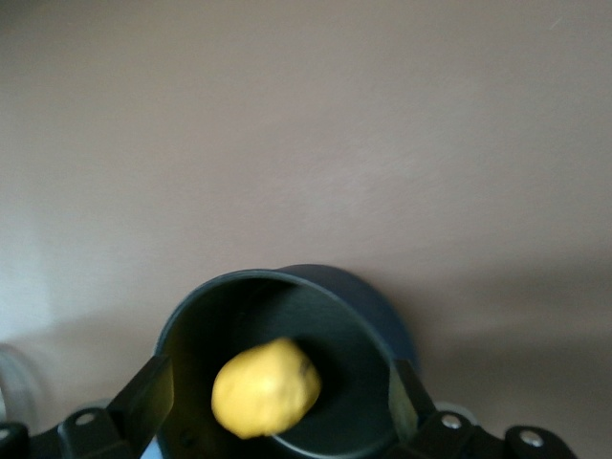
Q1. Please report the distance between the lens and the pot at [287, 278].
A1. 20.8 cm

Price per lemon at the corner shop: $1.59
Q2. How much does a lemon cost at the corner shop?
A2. A lemon costs $1.59 there.

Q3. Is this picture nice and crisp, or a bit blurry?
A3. It's a bit blurry, with soft edges and rather dim lighting.

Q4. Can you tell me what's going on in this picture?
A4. A black two-fingered gripper is positioned around a dark round container with a lumpy yellow object inside, against a plain beige surface.

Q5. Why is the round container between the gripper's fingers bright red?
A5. It isn't red; the container is a dark, bluish-grey colour.

